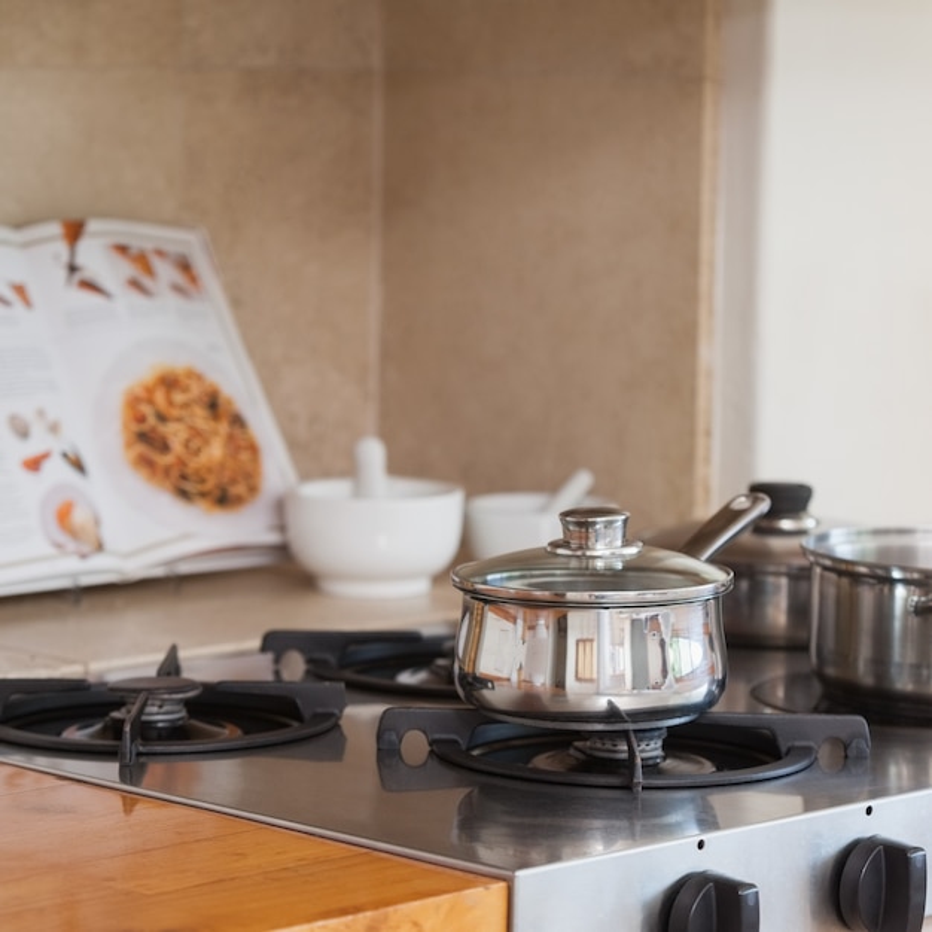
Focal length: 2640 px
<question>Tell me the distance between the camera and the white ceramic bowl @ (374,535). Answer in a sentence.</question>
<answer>The camera depth at the white ceramic bowl @ (374,535) is 2.06 m.</answer>
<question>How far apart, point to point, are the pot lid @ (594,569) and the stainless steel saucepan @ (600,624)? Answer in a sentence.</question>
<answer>The distance from the pot lid @ (594,569) to the stainless steel saucepan @ (600,624) is 0.04 m.</answer>
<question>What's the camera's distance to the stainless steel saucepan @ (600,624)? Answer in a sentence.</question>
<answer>Along the camera's viewing axis, the stainless steel saucepan @ (600,624) is 1.51 m out.</answer>
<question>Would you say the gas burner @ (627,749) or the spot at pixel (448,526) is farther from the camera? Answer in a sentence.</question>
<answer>From the camera's viewpoint, the farther of the gas burner @ (627,749) and the spot at pixel (448,526) is the spot at pixel (448,526).</answer>
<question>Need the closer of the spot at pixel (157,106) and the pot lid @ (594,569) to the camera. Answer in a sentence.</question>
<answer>In this photo, of the spot at pixel (157,106) and the pot lid @ (594,569), the one closer to the camera is the pot lid @ (594,569).</answer>
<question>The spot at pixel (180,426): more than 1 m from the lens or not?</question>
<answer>yes</answer>
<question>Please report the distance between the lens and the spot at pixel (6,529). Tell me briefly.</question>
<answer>The spot at pixel (6,529) sits 1.98 m from the camera.</answer>
